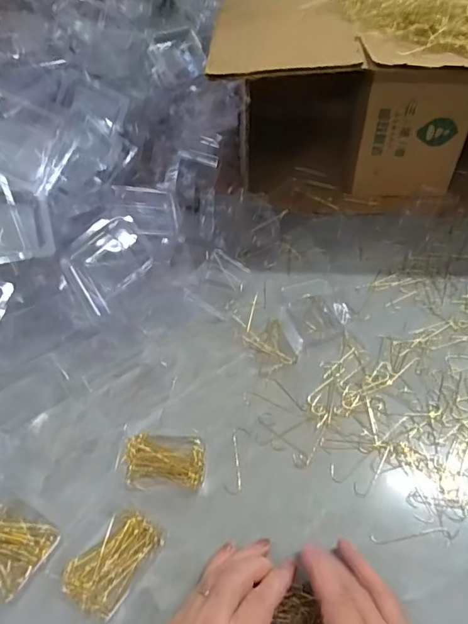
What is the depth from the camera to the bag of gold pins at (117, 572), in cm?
34.1
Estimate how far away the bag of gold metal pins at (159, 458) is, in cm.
39.6
